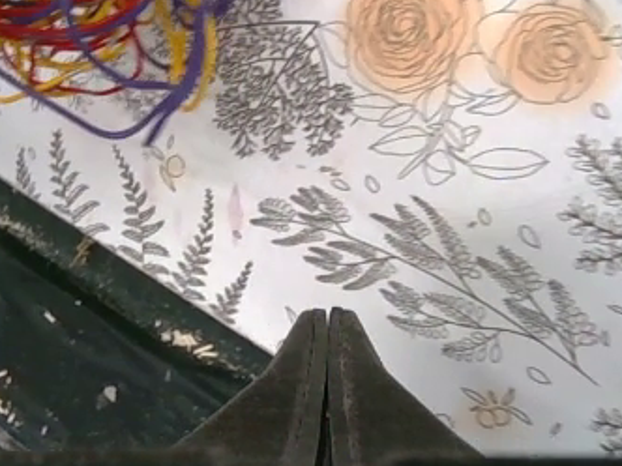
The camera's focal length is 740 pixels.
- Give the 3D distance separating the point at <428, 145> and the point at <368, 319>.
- 53 mm
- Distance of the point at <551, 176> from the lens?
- 190 mm
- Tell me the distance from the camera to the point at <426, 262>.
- 207 mm
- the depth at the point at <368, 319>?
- 216 mm
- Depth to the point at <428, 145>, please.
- 206 mm
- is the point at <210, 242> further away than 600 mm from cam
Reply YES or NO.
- NO
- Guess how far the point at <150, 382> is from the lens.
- 260 mm
